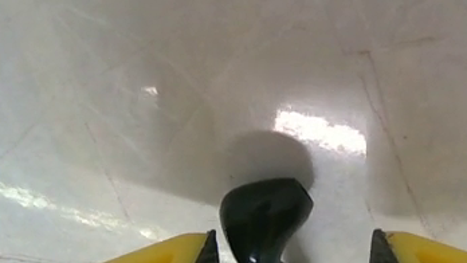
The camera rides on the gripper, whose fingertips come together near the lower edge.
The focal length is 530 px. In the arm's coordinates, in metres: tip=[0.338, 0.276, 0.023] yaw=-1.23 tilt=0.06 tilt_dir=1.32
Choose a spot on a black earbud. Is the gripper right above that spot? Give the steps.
Black earbud: pixel (262, 228)
Where the gripper would land: (294, 243)
Offset right in the image ≈ -0.006 m
Offset up in the image ≈ 0.004 m
Image right, in the arm's axes = (cos(yaw), sin(yaw)) = (cos(-1.23), sin(-1.23)) = (0.334, -0.942)
Image up, in the arm's axes = (-sin(yaw), cos(yaw)) = (0.942, 0.334)
Move = offset right × image right + offset up × image up = -0.006 × (0.334, -0.942) + 0.004 × (0.942, 0.334) = (0.002, 0.007) m
Goal = tip + move = (0.338, 0.276) + (0.002, 0.007) = (0.340, 0.283) m
Length of the move = √(0.002² + 0.007²) = 0.007 m
Lined up (within 0.02 m)? 0.007 < 0.02, so yes
